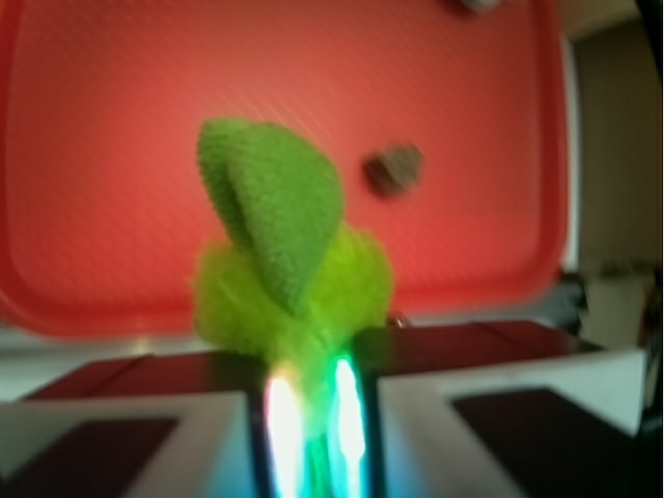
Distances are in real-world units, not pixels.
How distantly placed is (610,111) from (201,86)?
0.329m

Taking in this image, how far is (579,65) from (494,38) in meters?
0.099

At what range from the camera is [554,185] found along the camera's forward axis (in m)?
0.264

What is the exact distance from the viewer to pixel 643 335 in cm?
30.5

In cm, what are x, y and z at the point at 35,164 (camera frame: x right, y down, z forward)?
(-15.2, -4.9, 17.4)

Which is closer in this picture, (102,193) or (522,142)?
(102,193)

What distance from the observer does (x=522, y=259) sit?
26.5 centimetres

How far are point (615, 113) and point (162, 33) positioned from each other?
1.155ft

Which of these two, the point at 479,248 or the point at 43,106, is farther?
the point at 479,248

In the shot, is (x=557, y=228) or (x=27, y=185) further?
(x=557, y=228)

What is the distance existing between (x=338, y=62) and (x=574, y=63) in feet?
0.721

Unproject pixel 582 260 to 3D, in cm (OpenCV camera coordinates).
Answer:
(23.6, 0.6, 28.7)

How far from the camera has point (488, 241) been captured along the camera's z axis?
0.254 meters

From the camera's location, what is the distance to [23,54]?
6.53 inches

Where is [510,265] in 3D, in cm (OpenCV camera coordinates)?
(15.3, 0.9, 26.3)

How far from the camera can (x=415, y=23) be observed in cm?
22.3

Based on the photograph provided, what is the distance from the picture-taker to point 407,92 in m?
0.226

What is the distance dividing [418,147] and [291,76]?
0.315ft

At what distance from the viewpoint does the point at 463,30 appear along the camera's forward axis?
0.233m

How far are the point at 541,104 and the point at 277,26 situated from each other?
21.1 cm

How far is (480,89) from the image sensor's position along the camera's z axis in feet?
0.791
